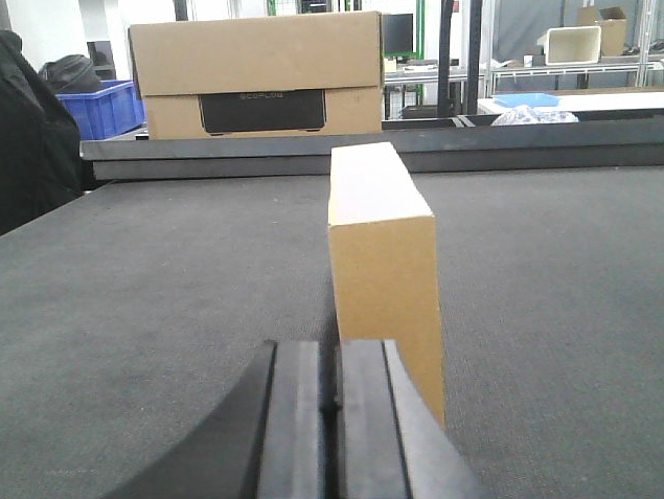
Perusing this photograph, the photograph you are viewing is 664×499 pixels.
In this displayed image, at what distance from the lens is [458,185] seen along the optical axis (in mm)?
872

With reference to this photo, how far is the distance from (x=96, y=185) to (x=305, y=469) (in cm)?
117.6

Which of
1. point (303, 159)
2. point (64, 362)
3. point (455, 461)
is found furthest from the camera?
point (303, 159)

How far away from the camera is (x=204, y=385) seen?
1.305 feet

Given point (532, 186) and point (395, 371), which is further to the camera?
point (532, 186)

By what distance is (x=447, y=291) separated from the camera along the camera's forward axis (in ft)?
1.714

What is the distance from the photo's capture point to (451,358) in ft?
1.370

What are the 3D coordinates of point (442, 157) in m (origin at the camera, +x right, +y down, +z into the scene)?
(0.202, -0.168, 0.940)

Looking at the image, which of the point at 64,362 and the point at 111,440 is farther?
the point at 64,362

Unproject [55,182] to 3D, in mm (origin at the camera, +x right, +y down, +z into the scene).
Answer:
(-601, -146, 1116)

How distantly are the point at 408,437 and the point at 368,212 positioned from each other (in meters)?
0.178

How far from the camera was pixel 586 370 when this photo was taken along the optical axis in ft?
1.291

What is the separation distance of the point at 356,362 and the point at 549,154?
36.79 inches

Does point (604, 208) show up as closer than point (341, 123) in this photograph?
Yes

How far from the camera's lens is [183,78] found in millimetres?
975

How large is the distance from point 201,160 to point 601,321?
2.458ft

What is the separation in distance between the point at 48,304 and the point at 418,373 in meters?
0.416

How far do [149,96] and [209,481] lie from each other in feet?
3.421

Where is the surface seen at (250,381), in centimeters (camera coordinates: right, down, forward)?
(-1.6, 2.5, 10.0)

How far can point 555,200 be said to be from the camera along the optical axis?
0.776 metres

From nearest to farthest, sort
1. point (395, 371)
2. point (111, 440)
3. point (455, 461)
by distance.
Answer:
1. point (455, 461)
2. point (395, 371)
3. point (111, 440)

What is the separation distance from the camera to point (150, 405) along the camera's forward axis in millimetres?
378

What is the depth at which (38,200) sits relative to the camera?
112.0cm
